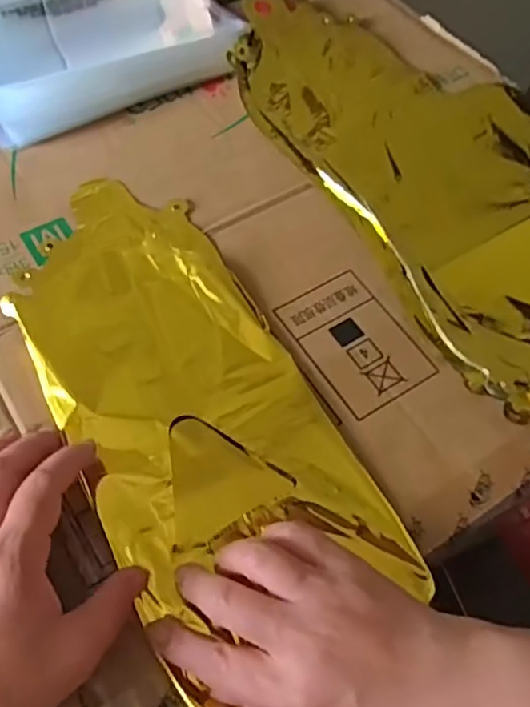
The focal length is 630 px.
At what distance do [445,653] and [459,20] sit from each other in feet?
5.26

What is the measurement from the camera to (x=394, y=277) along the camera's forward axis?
17.23 inches

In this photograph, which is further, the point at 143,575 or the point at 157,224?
the point at 157,224

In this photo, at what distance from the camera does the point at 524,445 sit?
392mm

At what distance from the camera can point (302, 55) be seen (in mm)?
540

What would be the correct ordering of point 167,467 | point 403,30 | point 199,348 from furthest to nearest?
1. point 403,30
2. point 199,348
3. point 167,467

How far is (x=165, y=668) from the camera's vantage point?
0.30 m

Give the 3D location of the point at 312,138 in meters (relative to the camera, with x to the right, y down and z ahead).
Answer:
(0.036, -0.165, 0.489)

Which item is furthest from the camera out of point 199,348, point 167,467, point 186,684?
point 199,348

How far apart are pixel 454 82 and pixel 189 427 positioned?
15.29 inches

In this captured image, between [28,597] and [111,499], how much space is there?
8.2cm

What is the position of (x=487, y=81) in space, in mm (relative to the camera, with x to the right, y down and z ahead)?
(190, -235, 563)

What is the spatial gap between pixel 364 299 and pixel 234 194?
12.3 centimetres

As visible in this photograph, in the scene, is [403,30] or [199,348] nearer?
[199,348]

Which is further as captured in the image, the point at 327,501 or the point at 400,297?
the point at 400,297

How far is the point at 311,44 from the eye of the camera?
21.51 inches

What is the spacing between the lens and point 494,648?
0.918 feet

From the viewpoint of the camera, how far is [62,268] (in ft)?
1.33

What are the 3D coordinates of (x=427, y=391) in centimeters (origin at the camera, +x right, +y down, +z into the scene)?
(9.9, 2.3, 39.8)

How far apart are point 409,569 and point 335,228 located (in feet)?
0.76

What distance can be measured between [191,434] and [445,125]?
349 millimetres

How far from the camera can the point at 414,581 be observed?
343mm

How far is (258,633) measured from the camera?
276 millimetres
